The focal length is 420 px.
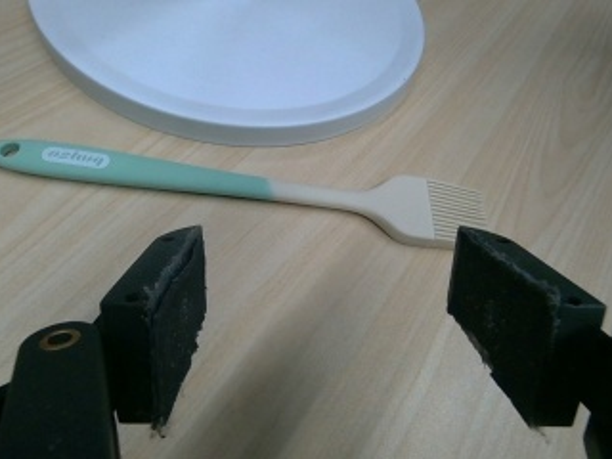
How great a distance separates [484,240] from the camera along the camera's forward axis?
91mm

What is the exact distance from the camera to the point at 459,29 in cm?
26.9

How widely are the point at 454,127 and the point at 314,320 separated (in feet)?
0.437

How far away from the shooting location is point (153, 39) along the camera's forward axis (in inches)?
7.62

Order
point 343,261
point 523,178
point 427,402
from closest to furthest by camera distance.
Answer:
point 427,402
point 343,261
point 523,178

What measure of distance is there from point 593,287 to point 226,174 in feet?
0.546

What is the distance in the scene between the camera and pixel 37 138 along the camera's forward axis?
16.4cm

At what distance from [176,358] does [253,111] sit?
0.424ft

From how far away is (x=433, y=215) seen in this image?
177 millimetres

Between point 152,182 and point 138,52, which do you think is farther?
point 138,52

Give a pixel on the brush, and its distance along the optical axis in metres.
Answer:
(203, 176), 0.164 metres

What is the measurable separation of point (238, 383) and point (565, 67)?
27.8 centimetres

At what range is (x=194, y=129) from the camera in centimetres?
17.5

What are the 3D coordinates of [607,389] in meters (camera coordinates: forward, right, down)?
(0.067, 0.048, 0.025)

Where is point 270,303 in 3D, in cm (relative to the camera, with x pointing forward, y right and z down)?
(15.0, -1.3, 2.7)

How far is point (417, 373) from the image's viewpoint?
14.9 cm

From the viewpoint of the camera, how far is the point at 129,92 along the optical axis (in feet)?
0.565

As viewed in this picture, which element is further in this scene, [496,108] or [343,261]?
[496,108]
